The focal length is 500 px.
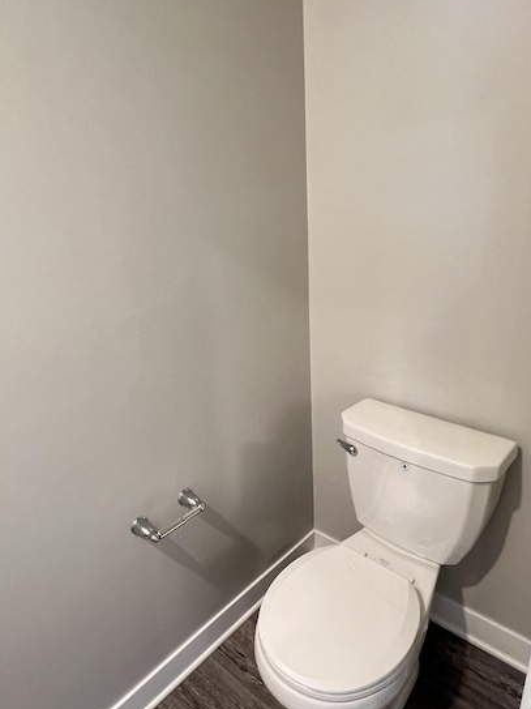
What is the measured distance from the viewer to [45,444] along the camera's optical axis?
106 cm

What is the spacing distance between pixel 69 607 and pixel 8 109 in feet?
3.66

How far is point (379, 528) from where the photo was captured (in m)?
1.50

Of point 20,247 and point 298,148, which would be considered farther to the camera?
point 298,148

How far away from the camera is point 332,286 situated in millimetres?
1633

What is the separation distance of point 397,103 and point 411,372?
0.72 metres

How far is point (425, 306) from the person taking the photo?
1.44m

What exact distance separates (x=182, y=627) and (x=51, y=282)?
3.78 ft

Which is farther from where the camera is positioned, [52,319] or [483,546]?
[483,546]

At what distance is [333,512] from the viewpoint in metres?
1.94

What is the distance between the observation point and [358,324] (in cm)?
161

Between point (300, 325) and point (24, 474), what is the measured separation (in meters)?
0.98

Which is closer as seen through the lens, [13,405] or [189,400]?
[13,405]

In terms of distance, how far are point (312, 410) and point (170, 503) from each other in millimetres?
657

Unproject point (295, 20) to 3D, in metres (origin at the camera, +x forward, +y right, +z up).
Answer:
(1.43, 0.07, 0.91)

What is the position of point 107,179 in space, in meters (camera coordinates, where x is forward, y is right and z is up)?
(1.08, -0.34, 0.38)

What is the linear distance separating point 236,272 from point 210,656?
4.14ft

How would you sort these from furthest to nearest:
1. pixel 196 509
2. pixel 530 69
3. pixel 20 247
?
pixel 196 509, pixel 530 69, pixel 20 247

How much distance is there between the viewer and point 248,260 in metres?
1.45

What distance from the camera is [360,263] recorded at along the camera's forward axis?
60.7 inches

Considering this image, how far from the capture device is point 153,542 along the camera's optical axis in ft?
4.39

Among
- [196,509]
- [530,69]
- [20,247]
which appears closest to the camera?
[20,247]

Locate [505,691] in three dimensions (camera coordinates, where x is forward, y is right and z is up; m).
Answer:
(1.54, 0.71, -1.01)
